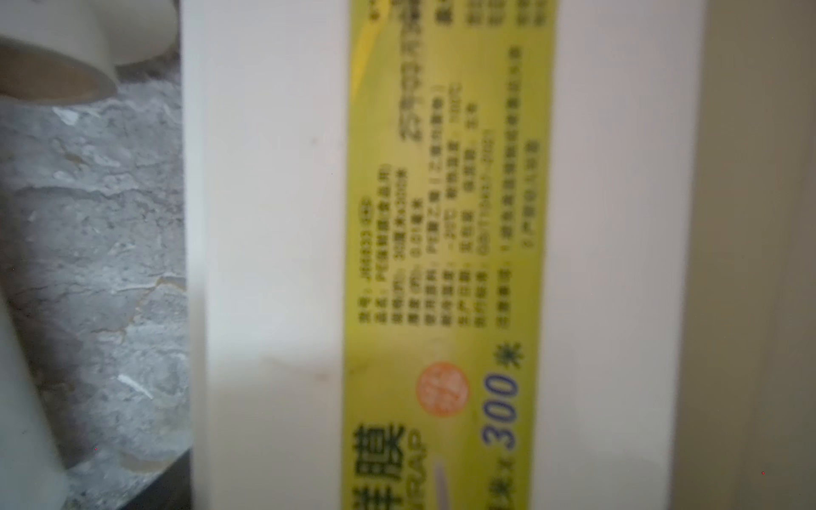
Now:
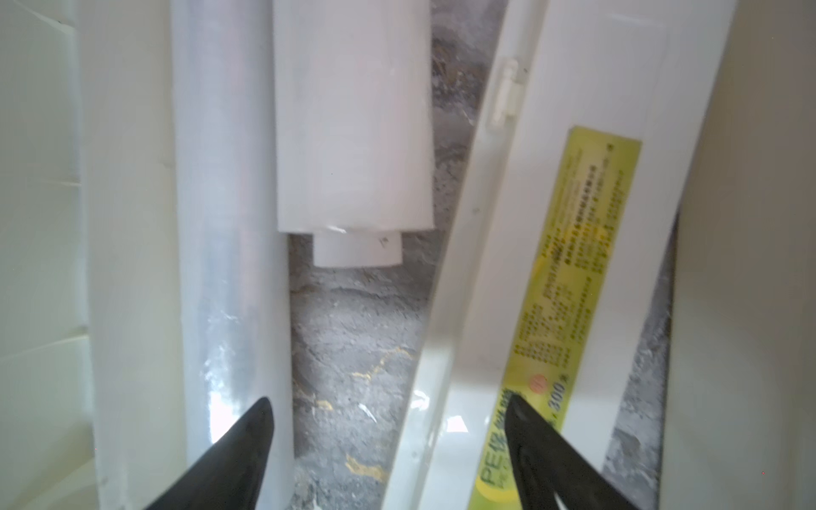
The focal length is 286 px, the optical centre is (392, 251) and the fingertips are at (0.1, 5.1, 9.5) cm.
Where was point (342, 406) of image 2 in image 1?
[92, 383]
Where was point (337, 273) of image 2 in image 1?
[17, 160]
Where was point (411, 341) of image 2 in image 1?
[179, 264]
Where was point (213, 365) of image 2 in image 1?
out of view
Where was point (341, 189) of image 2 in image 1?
out of view
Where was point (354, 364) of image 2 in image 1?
[93, 316]
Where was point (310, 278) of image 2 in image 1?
out of view
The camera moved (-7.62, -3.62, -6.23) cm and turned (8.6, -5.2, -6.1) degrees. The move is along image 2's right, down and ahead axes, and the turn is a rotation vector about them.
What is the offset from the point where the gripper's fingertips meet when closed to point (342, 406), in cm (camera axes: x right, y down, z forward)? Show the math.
Same point in image 1: (92, 383)
Lens distortion: small
Without the rotation = (92, 383) rotated by (-8.6, 5.2, 6.1) degrees = (110, 392)
Parallax in x = 110 - 342 = -232 px
Pixels from centre = 110 - 392 = -282 px
Depth = (focal length * move right - pixels from centre * move ahead) / parallax = (286 * (-7.62) - (-282) * (-6.23)) / (-232) = (-2179.32 - 1756.86) / (-232) = -3936.18 / (-232) = 17.0 cm
Right of the camera: about -2.9 cm
Down from the camera: about 8.6 cm
From the fingertips = (right, down, depth) - fingertips = (-2.9, 8.6, 17.0) - (0.1, 5.1, 9.5) = (-3.0, 3.5, 7.5) cm
Would the fingertips close on that exact spot? no
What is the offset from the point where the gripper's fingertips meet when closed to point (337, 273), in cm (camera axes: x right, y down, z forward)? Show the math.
Same point in image 1: (17, 160)
Lens distortion: small
Without the rotation = (17, 160) rotated by (-8.6, 5.2, 6.1) degrees = (101, 180)
Parallax in x = 101 - 337 = -236 px
Pixels from centre = 101 - 392 = -291 px
Depth = (focal length * move right - pixels from centre * move ahead) / parallax = (286 * (-7.62) - (-291) * (-6.23)) / (-236) = (-2179.32 - 1812.93) / (-236) = -3992.25 / (-236) = 16.9 cm
Right of the camera = (x - centre x) * depth / focal length = (337 - 392) * 16.9 / 286 = -3.2 cm
Down from the camera = (y - centre y) * depth / focal length = (273 - 251) * 16.9 / 286 = 1.3 cm
From the fingertips = (right, down, depth) - fingertips = (-3.2, 1.3, 16.9) - (0.1, 5.1, 9.5) = (-3.3, -3.8, 7.4) cm
Would the fingertips close on that exact spot? no
